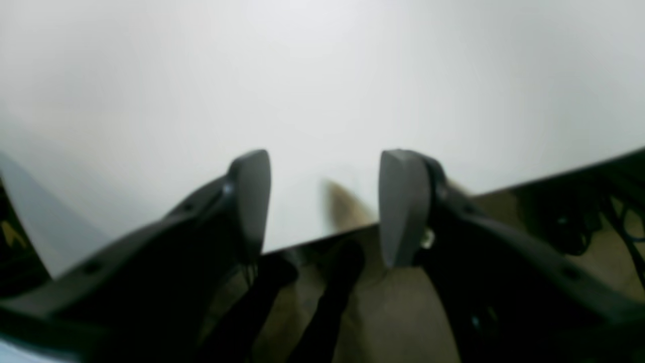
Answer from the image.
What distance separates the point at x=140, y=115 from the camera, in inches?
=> I'd say 7.0in.
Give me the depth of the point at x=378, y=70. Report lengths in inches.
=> About 4.8in from the camera.
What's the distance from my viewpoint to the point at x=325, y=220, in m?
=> 0.157m, roughly.
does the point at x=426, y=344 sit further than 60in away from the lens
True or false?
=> False.
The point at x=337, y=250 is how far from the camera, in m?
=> Somewhere near 1.060m.
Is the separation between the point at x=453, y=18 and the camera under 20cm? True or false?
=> True.
